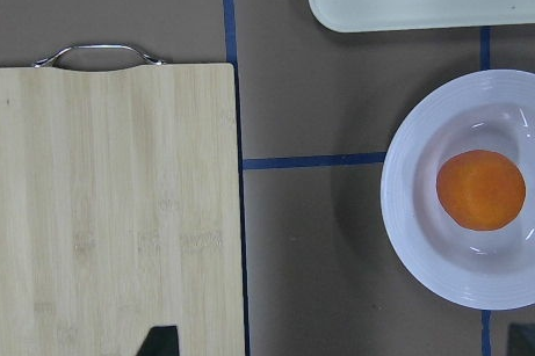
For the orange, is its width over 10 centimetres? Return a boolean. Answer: false
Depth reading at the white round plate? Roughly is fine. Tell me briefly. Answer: 50 centimetres, roughly.
